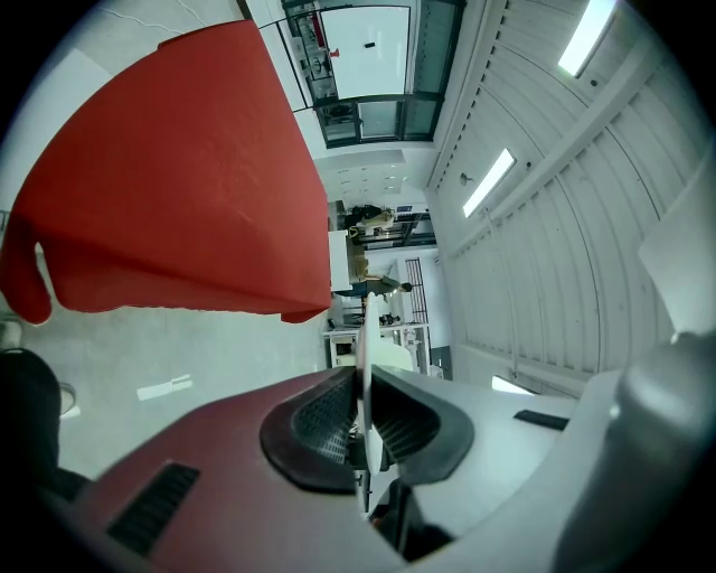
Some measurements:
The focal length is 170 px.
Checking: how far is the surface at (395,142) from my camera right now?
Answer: It's about 2.16 m away.
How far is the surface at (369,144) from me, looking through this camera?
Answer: Approximately 2.19 m.
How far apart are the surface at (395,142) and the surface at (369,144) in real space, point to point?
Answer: Close to 0.40 m.
